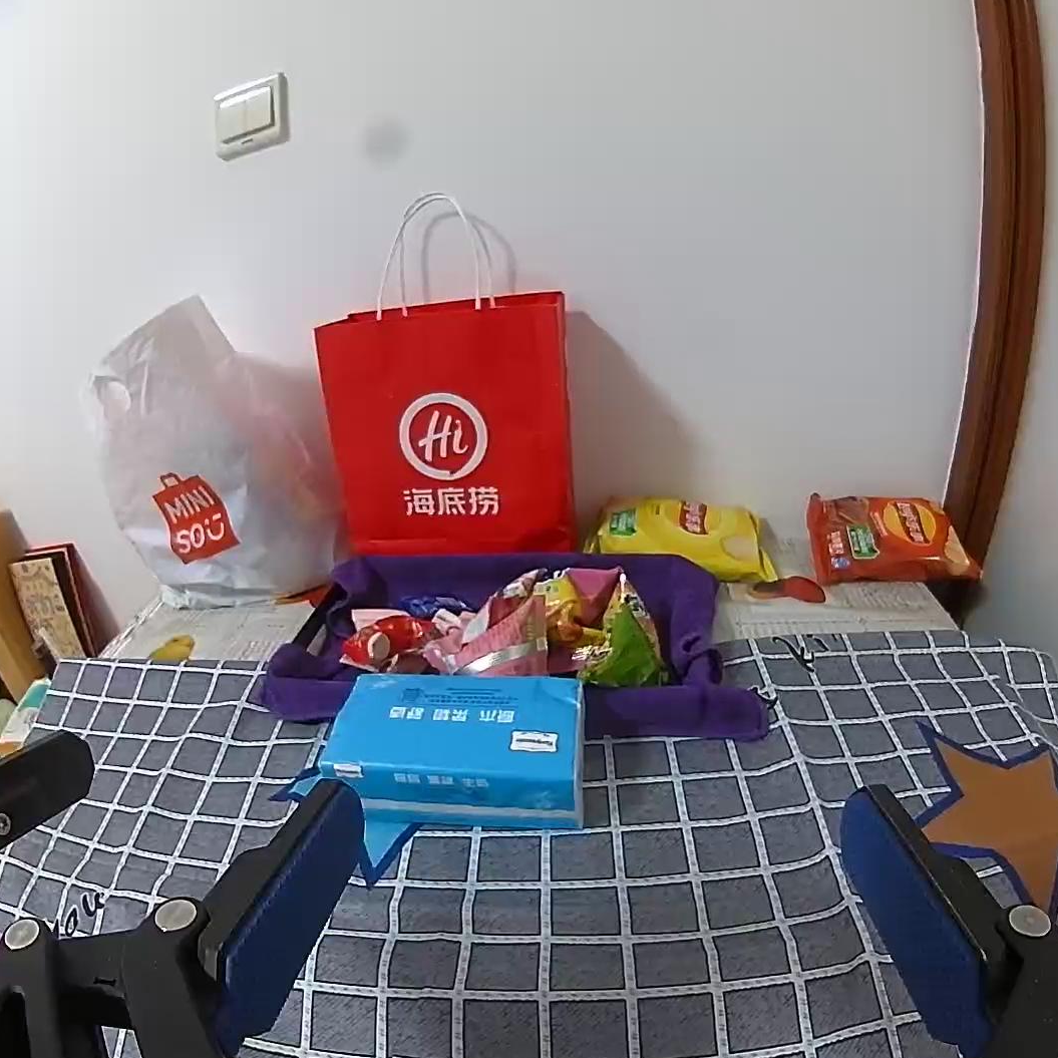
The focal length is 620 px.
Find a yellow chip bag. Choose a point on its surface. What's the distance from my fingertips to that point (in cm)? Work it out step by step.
Where the fingertips would meet: pixel (608, 786), depth ~ 12.9 cm
Yellow chip bag: pixel (716, 538), depth ~ 60.8 cm
Forward = object depth - fingertip depth = 60.8 - 12.9 = 47.9 cm
Right of the fingertips ~ 11.1 cm
Down from the fingertips ~ -11.4 cm
Straight-line distance = sqrt(forward**2 + right**2 + down**2) = sqrt(47.9**2 + 11.1**2 + (-11.4)**2) = 50.5 cm
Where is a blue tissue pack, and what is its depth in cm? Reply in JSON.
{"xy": [437, 750], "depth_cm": 33.8}
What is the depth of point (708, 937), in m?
0.292
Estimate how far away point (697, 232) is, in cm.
51.5
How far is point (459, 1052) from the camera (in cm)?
23.6
